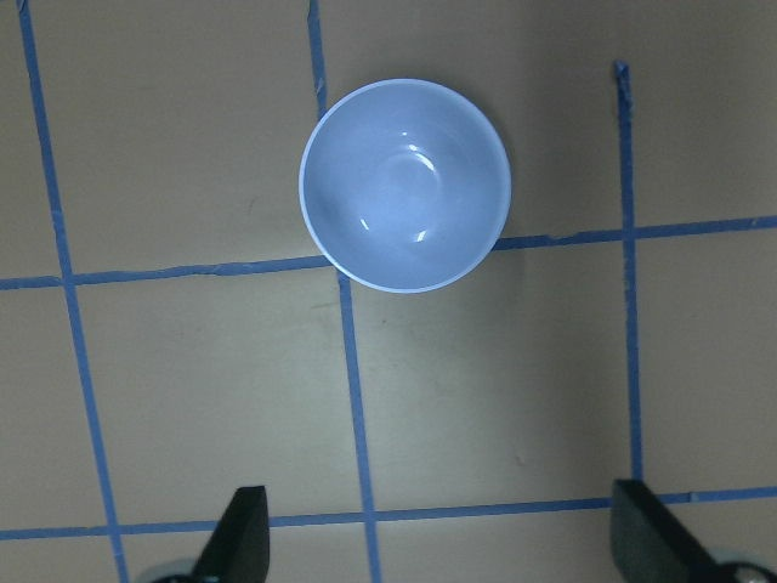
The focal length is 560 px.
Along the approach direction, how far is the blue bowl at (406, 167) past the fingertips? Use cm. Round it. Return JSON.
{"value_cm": 31}

